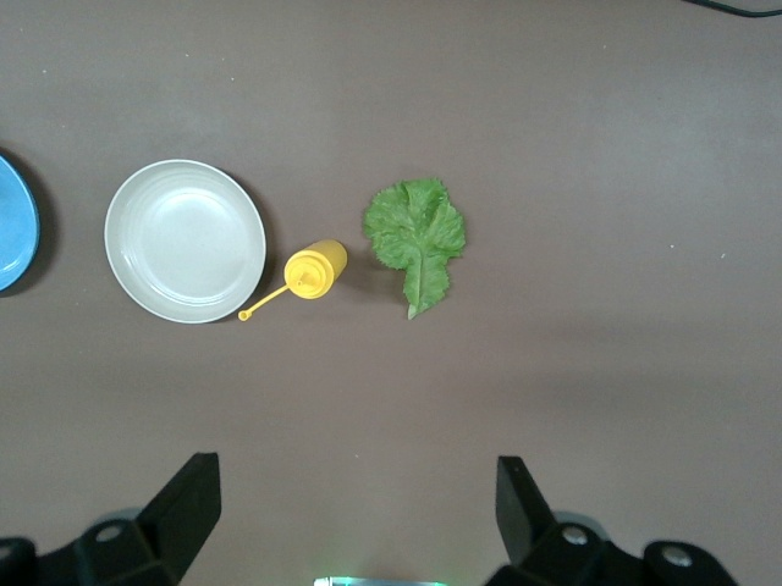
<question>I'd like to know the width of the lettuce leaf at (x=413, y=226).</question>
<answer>~10.9 cm.</answer>
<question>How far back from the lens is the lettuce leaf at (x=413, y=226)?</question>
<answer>~56.6 cm.</answer>
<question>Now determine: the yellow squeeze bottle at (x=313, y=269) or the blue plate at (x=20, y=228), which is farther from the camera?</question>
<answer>The blue plate.</answer>
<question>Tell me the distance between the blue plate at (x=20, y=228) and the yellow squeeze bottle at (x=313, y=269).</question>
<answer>~41.8 cm.</answer>
